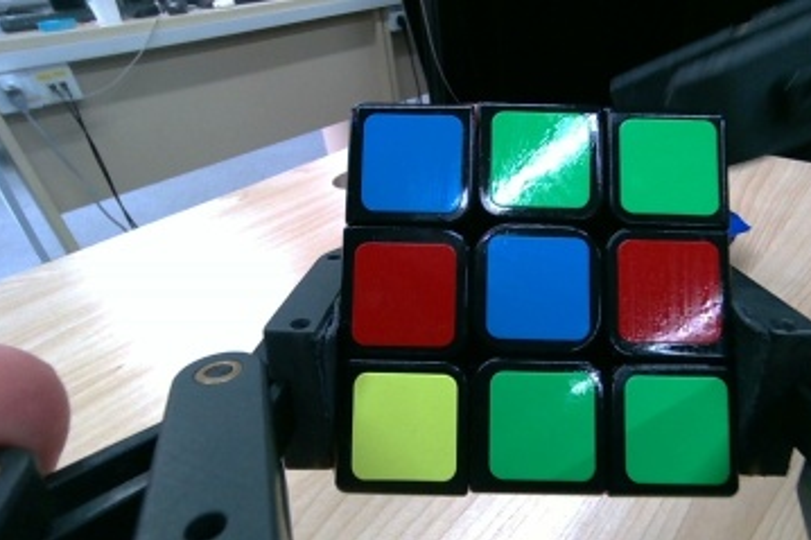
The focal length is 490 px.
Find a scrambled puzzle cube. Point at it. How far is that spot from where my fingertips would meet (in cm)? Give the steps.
Where the fingertips would meet: at (508, 279), depth ~ 11.2 cm
Scrambled puzzle cube: at (536, 360), depth ~ 7.6 cm
Ahead = object depth - fingertip depth = 7.6 - 11.2 = -3.6 cm
Right of the fingertips ~ 0.1 cm
Down from the fingertips ~ 1.2 cm
Straight-line distance = sqrt(ahead**2 + right**2 + down**2) = sqrt((-3.6)**2 + 0.1**2 + 1.2**2) = 3.8 cm
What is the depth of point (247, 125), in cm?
154.5
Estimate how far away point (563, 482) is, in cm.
7.4
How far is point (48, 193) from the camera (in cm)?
123.8
